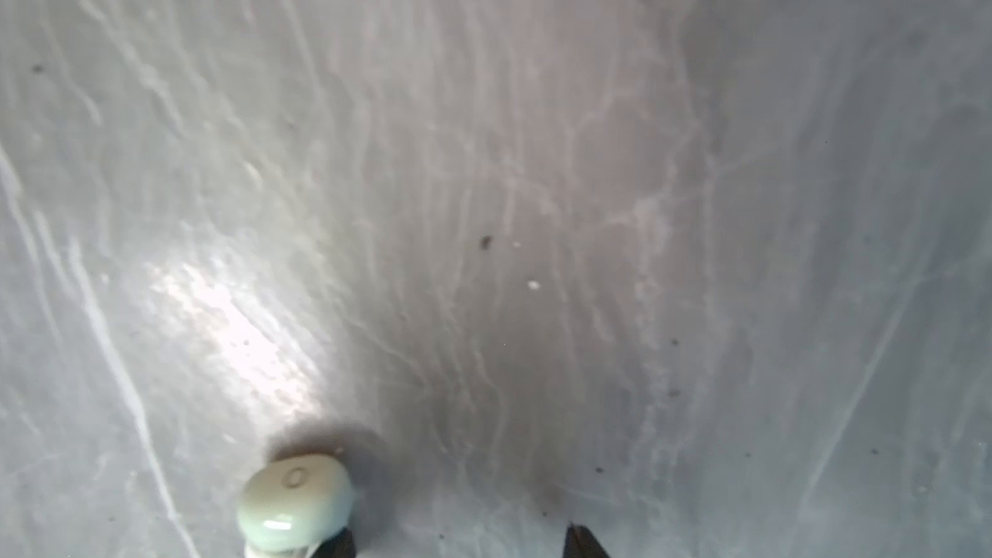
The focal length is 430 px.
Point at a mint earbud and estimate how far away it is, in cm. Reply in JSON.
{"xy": [297, 508], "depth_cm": 8.3}
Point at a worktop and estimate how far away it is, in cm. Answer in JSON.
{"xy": [722, 201], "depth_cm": 7.9}
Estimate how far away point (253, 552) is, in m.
0.088
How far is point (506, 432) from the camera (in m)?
0.092
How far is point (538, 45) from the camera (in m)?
0.068
